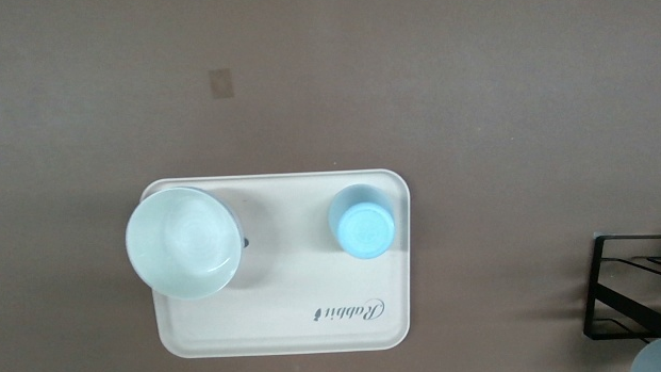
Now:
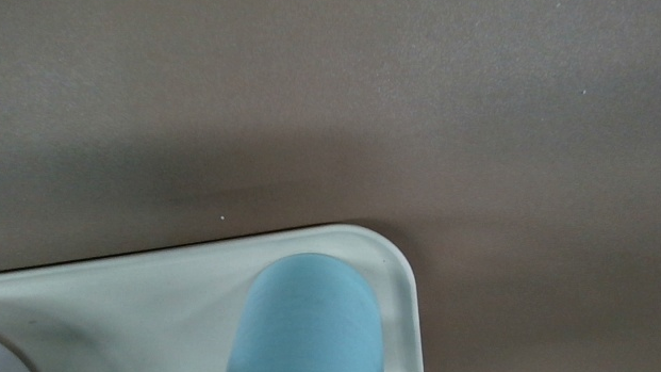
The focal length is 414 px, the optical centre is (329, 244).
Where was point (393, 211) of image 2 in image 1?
[403, 167]
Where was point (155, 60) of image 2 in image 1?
[320, 98]
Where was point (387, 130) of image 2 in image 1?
[404, 134]
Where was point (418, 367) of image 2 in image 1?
[408, 238]
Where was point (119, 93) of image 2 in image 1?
[304, 109]
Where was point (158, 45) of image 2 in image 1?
[322, 93]
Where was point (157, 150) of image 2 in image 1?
[313, 132]
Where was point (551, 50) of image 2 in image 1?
[468, 111]
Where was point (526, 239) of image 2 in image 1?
[456, 185]
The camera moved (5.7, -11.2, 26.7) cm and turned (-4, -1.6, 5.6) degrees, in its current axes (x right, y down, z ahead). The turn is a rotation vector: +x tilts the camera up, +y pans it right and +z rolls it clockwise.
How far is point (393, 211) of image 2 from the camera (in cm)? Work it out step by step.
Match in image 1: (403, 167)
Lens distortion: small
With the camera's turn undone = (403, 167) rotated by (4, 1.6, -5.6) degrees = (407, 129)
Disparity in y = 129 - 211 = -82 px
Pixels from centre = 129 - 244 = -115 px
Depth = (focal length * move down - pixels from centre * move ahead) / disparity = (414 * (-11.2) - (-115) * 26.7) / (-82) = (-4636.8 - (-3070.5)) / (-82) = -1566.3 / (-82) = 19.1 cm
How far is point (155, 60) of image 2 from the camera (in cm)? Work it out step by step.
Match in image 1: (320, 98)
Lens distortion: small
With the camera's turn undone = (320, 98) rotated by (4, 1.6, -5.6) degrees = (315, 66)
Disparity in x = 315 - 155 = 160 px
Pixels from centre = 315 - 329 = -14 px
Depth = (focal length * move right - pixels from centre * move ahead) / disparity = (414 * 5.7 - (-14) * 26.7) / 160 = (2359.8 - (-373.8)) / 160 = 2733.6 / 160 = 17.1 cm
